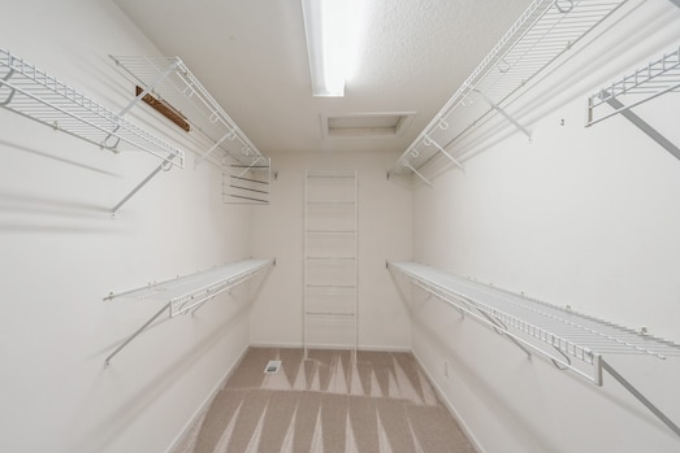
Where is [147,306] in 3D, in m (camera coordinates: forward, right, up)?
(1.43, -1.00, -0.42)

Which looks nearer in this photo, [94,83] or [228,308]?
[94,83]

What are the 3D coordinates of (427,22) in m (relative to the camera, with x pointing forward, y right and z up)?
(1.38, 0.38, 0.92)

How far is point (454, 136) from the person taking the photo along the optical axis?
2.26 m

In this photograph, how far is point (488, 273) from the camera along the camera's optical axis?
72.5 inches

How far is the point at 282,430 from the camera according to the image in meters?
1.97

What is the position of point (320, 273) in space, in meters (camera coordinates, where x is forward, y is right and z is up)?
(3.44, -0.26, -0.55)

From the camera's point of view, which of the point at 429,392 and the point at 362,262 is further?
the point at 362,262

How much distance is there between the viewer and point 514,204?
5.26ft

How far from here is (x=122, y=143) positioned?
1185 millimetres

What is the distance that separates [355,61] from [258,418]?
243 centimetres

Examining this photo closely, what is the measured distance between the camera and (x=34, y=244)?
0.84m

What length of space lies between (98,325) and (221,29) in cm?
141

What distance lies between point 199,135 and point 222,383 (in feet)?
6.88

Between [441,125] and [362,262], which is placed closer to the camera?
[441,125]

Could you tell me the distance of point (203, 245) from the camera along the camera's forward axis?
213cm

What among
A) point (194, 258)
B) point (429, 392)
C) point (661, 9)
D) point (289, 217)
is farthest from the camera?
point (289, 217)

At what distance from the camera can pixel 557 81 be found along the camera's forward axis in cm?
131

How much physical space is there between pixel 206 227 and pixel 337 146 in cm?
165

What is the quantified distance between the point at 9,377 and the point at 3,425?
5.2 inches

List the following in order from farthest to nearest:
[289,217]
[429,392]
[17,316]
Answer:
[289,217] → [429,392] → [17,316]

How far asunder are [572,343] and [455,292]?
683mm

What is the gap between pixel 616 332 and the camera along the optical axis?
38.9 inches
